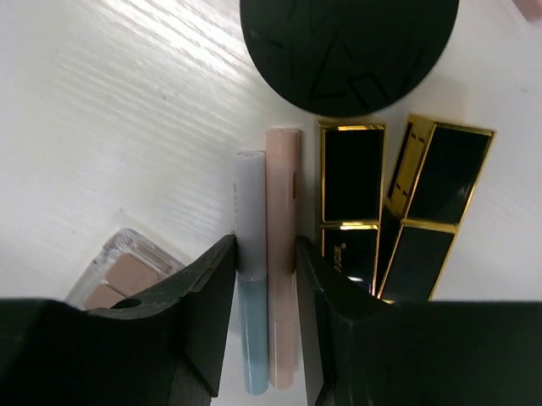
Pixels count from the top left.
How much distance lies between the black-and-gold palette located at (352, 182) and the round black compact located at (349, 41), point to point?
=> Approximately 0.046 m.
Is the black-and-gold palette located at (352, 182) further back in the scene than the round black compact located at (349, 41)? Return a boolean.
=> true
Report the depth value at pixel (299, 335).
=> That's 0.164 m.
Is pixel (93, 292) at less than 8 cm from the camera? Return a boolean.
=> false
